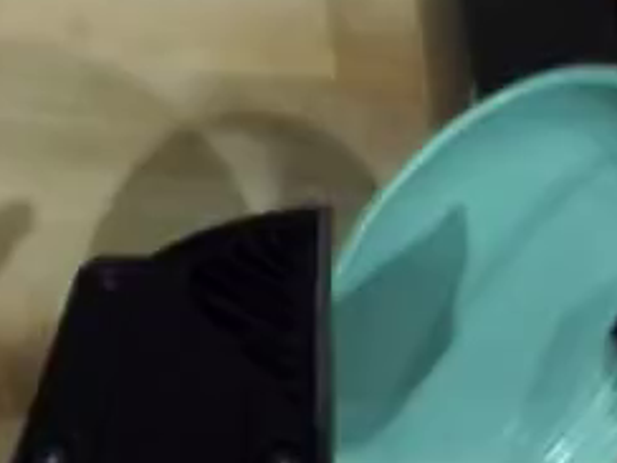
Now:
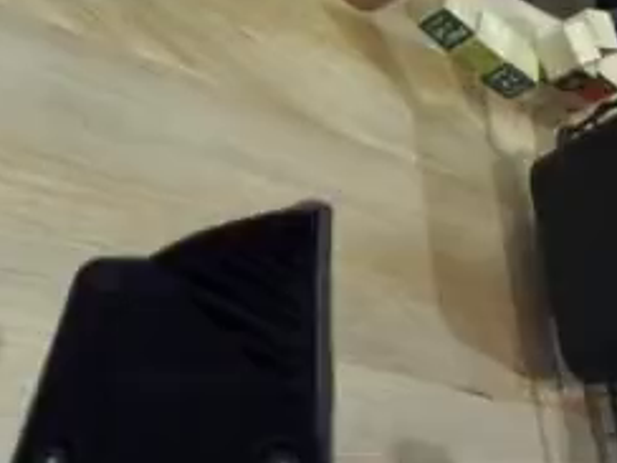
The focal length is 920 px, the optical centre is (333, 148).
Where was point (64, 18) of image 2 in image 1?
out of view
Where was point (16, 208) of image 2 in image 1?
out of view
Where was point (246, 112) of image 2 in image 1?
out of view
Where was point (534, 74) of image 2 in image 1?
out of view
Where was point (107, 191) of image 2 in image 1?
out of view
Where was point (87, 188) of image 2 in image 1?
out of view
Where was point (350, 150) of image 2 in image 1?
out of view
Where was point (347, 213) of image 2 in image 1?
out of view
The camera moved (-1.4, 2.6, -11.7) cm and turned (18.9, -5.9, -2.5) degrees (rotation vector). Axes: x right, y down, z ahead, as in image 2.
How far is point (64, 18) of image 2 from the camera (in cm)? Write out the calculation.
In image 1: out of view, so can't triangulate
Estimated depth ≈ 47.7 cm
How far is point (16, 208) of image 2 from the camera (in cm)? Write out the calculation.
In image 1: out of view, so can't triangulate
Estimated depth ≈ 42.7 cm
